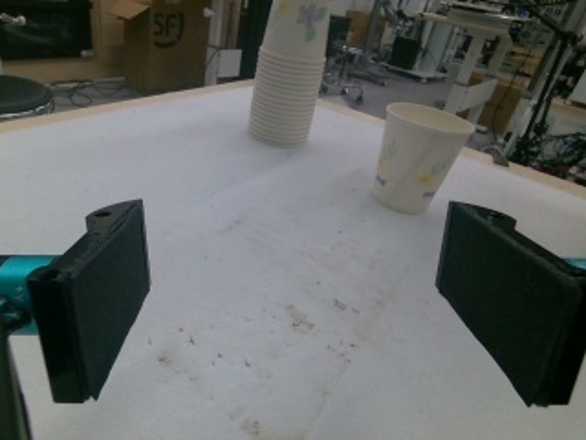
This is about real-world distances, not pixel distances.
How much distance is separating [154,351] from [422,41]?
4425 mm

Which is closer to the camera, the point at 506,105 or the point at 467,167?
the point at 467,167

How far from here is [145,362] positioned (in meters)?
0.182

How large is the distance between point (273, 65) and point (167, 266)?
0.836 feet

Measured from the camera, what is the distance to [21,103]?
944 millimetres

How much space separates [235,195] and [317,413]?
19.7cm

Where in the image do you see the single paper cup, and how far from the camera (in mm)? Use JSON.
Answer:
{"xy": [418, 154], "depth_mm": 333}

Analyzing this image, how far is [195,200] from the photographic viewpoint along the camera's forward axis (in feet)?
1.025

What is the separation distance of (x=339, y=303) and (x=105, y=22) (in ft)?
9.270

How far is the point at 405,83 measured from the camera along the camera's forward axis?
4138mm

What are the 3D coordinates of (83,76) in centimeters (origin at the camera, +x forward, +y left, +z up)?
(246.7, 136.6, 93.7)

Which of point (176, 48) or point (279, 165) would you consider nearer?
point (279, 165)

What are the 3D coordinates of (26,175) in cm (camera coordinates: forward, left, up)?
(29.6, 21.1, 3.5)

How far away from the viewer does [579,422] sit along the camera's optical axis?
0.209 metres

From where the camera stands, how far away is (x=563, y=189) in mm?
523

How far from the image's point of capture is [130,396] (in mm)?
166

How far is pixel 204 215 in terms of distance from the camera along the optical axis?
298 millimetres

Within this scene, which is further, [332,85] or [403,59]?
[403,59]
